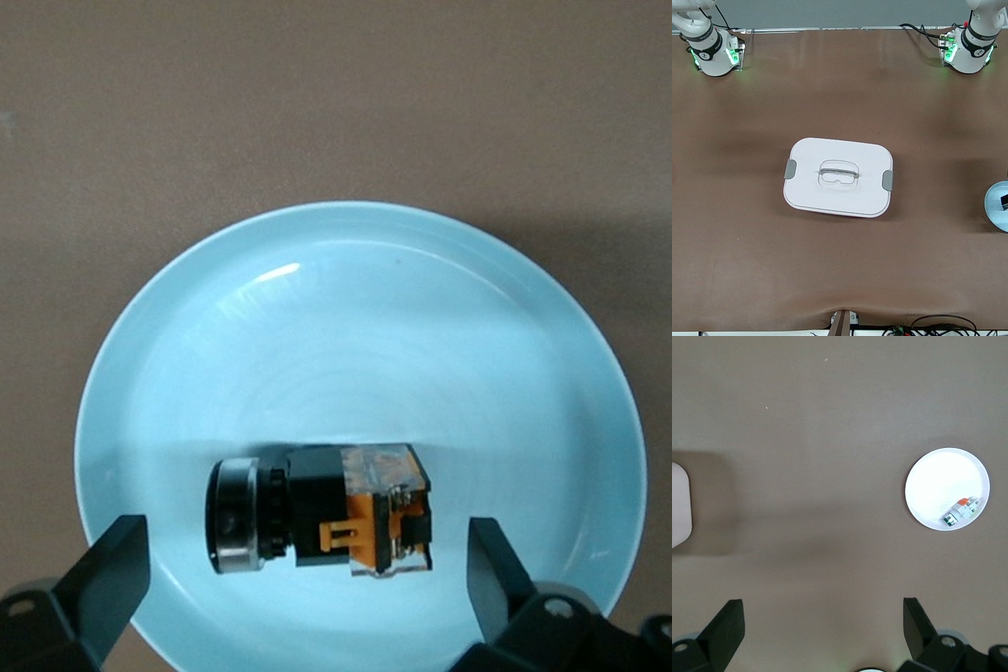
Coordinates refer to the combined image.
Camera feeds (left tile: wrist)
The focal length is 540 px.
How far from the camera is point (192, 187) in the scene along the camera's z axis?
18.4 cm

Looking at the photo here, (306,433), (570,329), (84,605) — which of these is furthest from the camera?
(306,433)

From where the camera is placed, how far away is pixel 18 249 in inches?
7.67

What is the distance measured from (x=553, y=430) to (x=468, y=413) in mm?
28

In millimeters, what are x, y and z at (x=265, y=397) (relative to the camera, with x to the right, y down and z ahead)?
(-24, 21, 187)

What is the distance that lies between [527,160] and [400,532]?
12.2 cm

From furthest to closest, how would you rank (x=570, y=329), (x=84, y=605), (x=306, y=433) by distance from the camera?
(x=306, y=433), (x=570, y=329), (x=84, y=605)

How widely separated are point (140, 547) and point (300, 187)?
12.0 centimetres

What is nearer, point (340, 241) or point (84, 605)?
point (84, 605)

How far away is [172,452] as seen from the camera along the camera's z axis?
7.62 inches

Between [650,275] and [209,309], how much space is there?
0.472 feet

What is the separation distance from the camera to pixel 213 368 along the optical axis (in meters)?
0.19

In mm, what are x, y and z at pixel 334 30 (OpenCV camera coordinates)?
(-1, -96, 171)

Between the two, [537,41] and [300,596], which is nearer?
[537,41]

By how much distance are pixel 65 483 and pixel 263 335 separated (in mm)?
102

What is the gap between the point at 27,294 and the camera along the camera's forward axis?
0.20 metres

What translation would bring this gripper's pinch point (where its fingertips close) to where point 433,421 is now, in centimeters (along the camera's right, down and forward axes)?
(4.1, -3.6, 1.8)

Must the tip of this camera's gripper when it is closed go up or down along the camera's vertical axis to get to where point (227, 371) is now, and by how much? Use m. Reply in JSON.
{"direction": "up", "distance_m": 0.052}

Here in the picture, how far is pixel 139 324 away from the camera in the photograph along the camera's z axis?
7.04 inches

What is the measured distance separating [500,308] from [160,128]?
127 millimetres

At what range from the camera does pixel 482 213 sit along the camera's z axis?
175 millimetres

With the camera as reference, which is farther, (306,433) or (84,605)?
(306,433)

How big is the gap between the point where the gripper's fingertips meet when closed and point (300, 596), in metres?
0.05

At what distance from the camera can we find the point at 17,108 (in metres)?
0.19

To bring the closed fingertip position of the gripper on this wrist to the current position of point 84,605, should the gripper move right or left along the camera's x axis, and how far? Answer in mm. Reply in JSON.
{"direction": "left", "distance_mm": 45}

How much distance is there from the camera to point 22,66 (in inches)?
7.24

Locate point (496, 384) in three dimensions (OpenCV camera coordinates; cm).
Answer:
(5.2, 1.6, 17.7)
